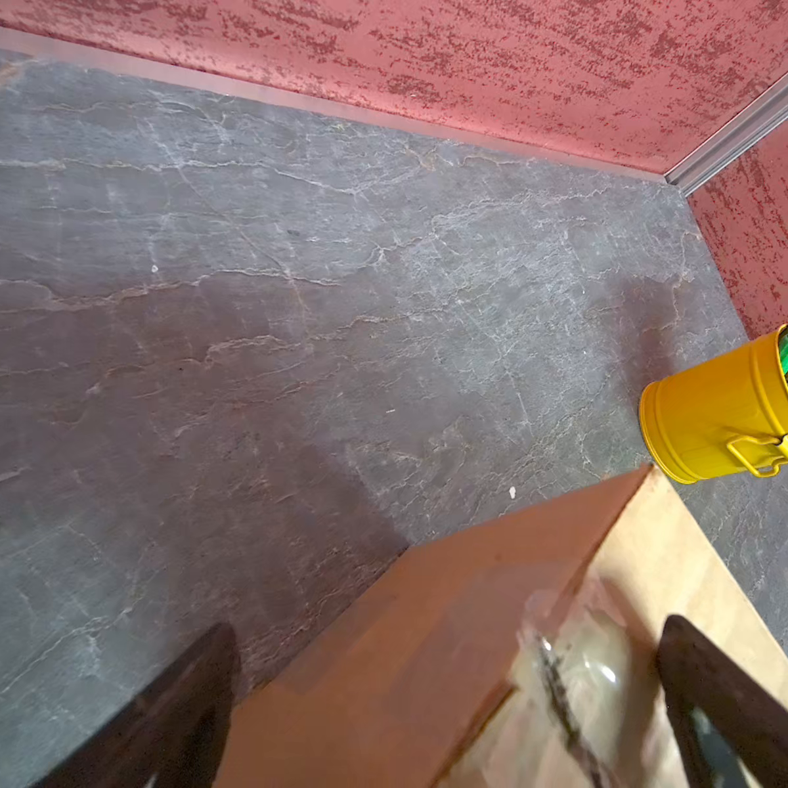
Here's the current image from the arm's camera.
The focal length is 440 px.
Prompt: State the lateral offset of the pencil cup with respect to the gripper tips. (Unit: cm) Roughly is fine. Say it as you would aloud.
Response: twenty-one centimetres right

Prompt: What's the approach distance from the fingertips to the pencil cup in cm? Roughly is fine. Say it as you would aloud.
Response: twenty-three centimetres

